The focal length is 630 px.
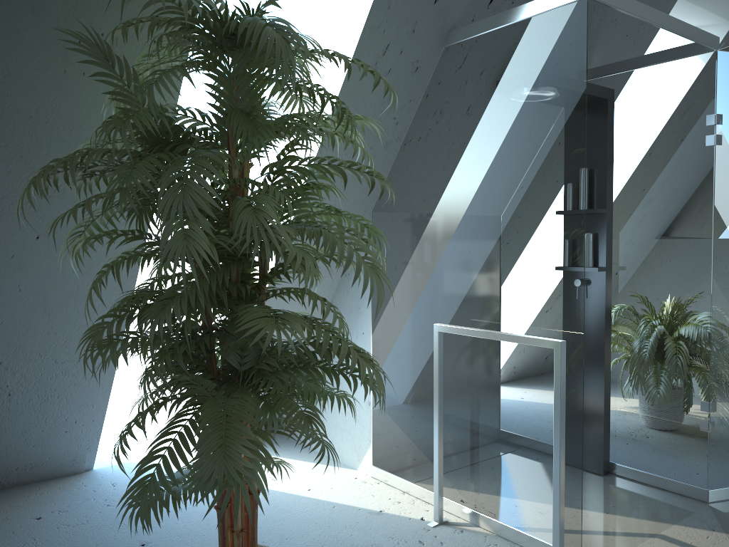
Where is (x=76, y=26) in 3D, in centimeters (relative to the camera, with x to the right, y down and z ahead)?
(-90, -77, 197)

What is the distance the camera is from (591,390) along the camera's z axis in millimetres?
3300

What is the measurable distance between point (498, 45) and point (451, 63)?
0.85 feet

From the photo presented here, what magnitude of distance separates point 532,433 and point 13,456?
7.92 ft

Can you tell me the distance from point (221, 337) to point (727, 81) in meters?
2.33

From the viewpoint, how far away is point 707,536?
2.58 meters

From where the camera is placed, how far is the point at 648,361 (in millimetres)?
3111

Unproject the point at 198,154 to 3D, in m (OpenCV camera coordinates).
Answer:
(-0.44, -0.32, 1.67)

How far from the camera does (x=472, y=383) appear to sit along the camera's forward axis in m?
2.69

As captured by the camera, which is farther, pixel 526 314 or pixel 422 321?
pixel 422 321

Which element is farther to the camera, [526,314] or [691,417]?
[691,417]

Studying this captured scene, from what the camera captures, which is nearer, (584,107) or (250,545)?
(250,545)

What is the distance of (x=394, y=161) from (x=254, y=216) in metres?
1.71

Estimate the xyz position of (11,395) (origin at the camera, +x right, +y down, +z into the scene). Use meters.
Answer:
(-1.55, 0.54, 2.77)

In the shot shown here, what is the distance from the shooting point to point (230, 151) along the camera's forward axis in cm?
175

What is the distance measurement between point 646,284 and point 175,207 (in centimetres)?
248

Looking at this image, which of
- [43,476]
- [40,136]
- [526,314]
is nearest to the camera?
[40,136]

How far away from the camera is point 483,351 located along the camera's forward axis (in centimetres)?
263

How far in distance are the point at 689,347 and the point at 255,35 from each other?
2.52 m

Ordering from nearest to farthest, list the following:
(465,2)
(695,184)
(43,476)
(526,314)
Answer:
(526,314)
(465,2)
(695,184)
(43,476)

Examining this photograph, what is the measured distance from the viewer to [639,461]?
3.17 metres

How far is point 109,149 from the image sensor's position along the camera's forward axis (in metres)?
1.69

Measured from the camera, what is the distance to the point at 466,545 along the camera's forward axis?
8.26 ft
